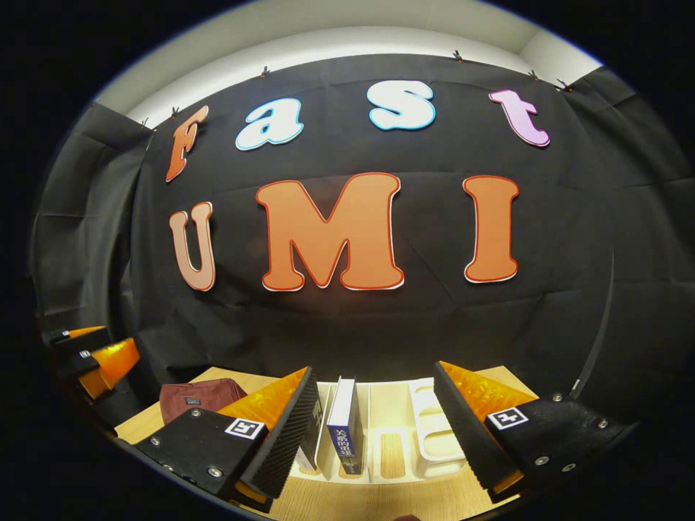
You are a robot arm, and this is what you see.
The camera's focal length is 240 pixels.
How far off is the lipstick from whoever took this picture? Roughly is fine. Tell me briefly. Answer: The camera can't see the lipstick from here.
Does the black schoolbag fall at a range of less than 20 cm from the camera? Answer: I don't see a black schoolbag.
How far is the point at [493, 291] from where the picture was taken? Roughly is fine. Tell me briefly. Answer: The point at [493, 291] lies at roughly 53 cm from the camera.
